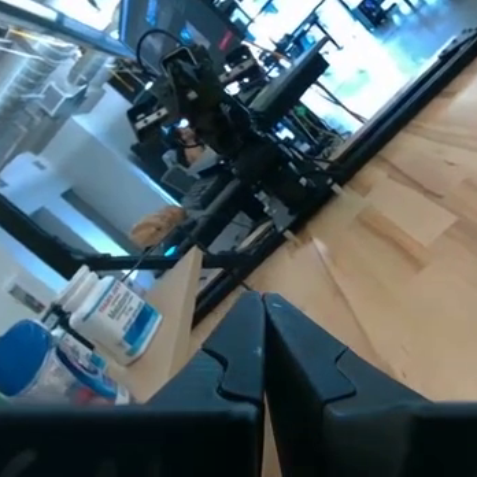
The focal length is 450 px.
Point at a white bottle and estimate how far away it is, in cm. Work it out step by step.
Location: (114, 318)
Edge pixels: (89, 339), (128, 288)
Size in the image = √((128 − 89)² + (339 − 288)²) = 64 px
Physical size ≈ 5.3 cm
Distance from the camera = focal length × physical size ÷ size in the image = 450 × 5.3 ÷ 64 = 37.3 cm
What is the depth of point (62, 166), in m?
4.994
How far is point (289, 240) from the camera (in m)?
0.741
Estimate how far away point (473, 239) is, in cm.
38.5
